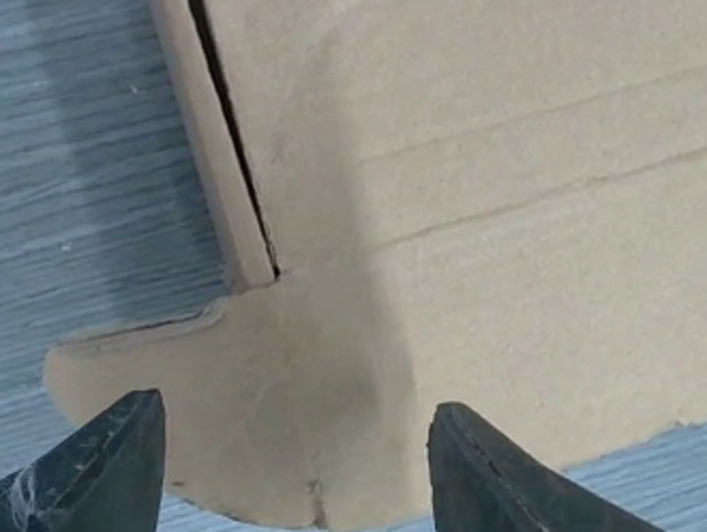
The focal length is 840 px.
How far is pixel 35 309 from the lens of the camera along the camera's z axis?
206mm

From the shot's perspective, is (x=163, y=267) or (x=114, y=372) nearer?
(x=114, y=372)

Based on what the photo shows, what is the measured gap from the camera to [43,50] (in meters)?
0.202

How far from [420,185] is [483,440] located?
0.214 feet

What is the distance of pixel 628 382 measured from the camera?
0.179 meters

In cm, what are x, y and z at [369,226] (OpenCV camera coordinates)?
(0.3, -0.8, 16.6)

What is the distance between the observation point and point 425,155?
0.556 feet

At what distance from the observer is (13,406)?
0.206 metres

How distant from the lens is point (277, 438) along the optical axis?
0.532 ft

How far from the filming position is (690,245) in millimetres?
186

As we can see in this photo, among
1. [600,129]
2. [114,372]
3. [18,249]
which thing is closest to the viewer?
[114,372]

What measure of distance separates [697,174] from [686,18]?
0.033m

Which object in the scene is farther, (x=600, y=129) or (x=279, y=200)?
(x=600, y=129)

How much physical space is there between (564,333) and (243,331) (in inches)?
2.62

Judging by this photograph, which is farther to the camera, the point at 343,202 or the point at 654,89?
the point at 654,89

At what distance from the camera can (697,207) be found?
18.8 cm

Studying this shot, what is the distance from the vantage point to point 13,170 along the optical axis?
0.202 m

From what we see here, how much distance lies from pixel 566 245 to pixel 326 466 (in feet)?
0.223

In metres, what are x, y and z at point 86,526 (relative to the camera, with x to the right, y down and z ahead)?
(-0.031, 0.030, 0.095)

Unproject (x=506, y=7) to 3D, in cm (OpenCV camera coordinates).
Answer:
(3.0, -5.2, 17.3)

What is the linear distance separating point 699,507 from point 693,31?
148 millimetres

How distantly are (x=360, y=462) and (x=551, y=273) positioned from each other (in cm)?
5.6

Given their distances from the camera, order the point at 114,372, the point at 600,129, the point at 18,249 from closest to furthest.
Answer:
the point at 114,372
the point at 600,129
the point at 18,249
